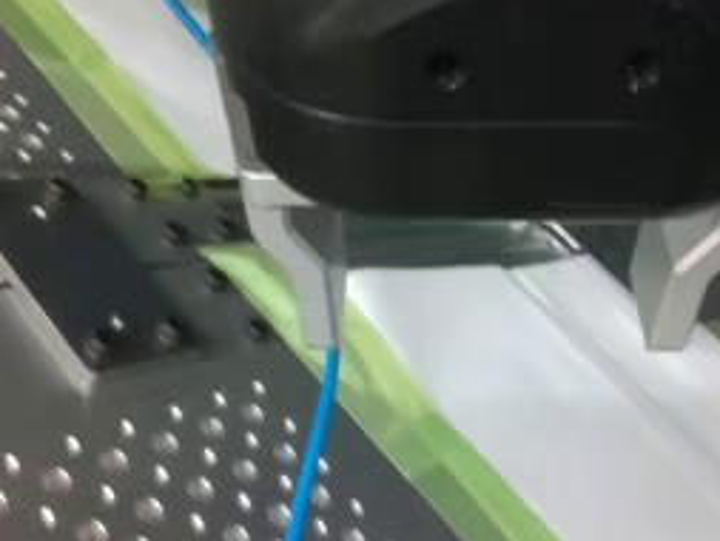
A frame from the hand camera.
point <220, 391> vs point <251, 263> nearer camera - point <220, 391>
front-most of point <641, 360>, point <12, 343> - point <12, 343>
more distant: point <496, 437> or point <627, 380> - point <627, 380>
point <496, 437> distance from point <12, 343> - 208 mm
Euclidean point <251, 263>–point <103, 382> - 111 mm
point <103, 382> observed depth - 299 mm
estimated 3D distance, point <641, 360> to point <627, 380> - 41 mm
